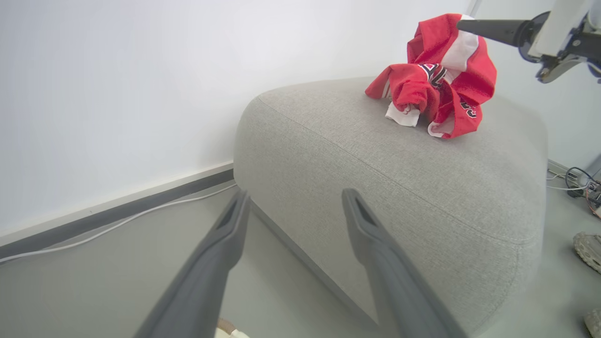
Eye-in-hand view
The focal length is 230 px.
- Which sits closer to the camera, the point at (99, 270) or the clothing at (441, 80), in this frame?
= clothing at (441, 80)
